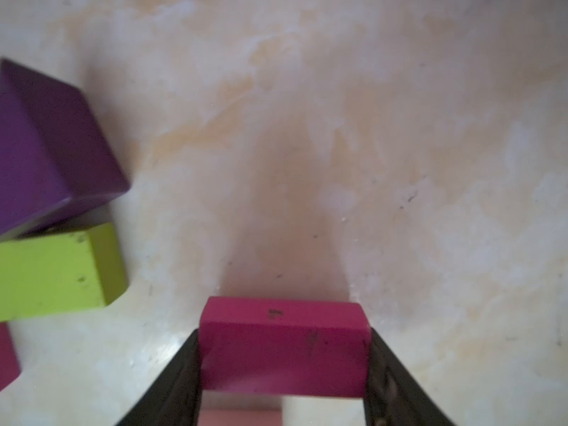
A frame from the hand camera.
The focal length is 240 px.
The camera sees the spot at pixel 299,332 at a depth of 8 centimeters.
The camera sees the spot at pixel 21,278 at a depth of 9 centimeters.
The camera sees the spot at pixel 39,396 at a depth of 11 centimeters.
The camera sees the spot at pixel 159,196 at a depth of 10 centimeters.
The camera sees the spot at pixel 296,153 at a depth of 10 centimeters.
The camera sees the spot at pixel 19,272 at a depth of 9 centimeters.
